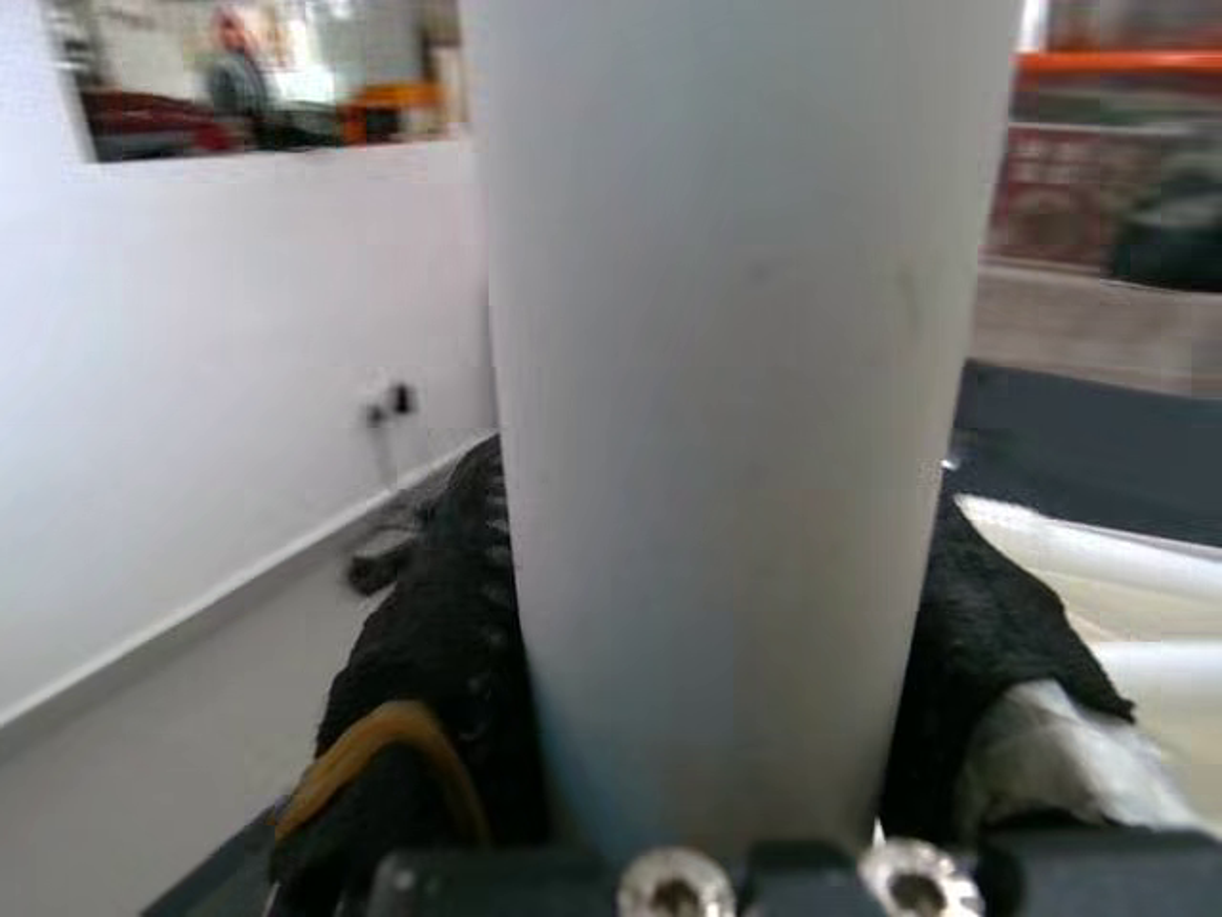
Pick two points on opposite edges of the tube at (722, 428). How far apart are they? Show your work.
True size ≈ 3.5 cm
Opposite edges: (501, 428), (949, 428)
Size in pixels = 949 - 501 = 448 px
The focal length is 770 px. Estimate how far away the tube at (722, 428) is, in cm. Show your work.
Depth = focal length · true size / size in pixels = 770 · 3.5 / 448 = 6.0 cm
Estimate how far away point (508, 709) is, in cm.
6.1
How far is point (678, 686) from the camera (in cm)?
5.5
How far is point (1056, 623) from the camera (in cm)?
6.3
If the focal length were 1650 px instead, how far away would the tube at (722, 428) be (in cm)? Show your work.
Depth = focal length · true size / size in pixels = 1650 · 3.5 / 448 = 12.9 cm
